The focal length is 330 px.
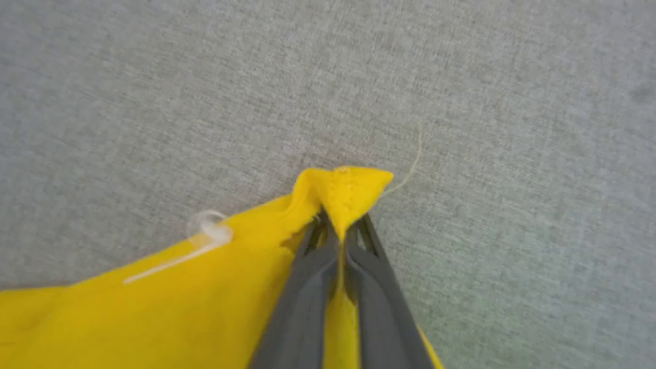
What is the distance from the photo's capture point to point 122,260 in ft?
0.321

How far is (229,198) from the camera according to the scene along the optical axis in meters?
0.100

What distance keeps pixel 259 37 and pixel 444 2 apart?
65mm

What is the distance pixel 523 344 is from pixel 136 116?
0.137 meters

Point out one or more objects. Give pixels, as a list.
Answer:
- small clear plastic tag (205, 229)

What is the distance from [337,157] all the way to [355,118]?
0.046 ft

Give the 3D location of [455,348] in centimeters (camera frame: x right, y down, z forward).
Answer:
(3.7, 4.8, 9.5)

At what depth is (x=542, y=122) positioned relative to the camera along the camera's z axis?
0.105 metres

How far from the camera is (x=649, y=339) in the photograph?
0.096m

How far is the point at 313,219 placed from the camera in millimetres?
93

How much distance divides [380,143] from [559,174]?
0.058 m

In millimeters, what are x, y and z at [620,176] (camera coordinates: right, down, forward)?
(94, -3, 103)

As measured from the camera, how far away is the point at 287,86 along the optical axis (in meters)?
0.105

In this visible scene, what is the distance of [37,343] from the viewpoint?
0.291 ft

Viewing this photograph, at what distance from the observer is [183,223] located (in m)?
0.099
